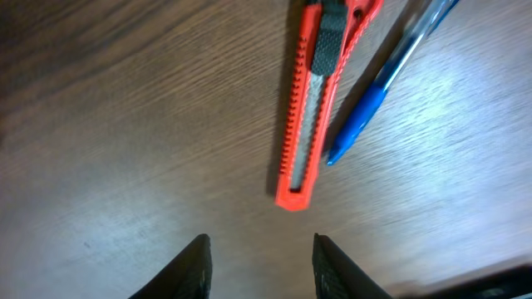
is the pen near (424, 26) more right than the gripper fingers Yes.
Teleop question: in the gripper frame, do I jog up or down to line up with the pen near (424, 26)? It's up.
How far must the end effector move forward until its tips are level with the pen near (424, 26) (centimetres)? The pen near (424, 26) is 8.6 centimetres ahead.
